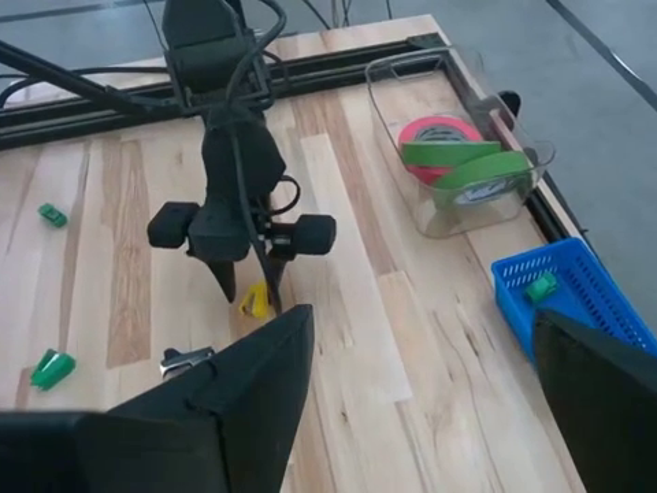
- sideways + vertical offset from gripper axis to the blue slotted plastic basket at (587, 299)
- 8.6 inches to the right, 6.8 inches down
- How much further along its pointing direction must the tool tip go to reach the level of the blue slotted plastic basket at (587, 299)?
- About 13.9 inches
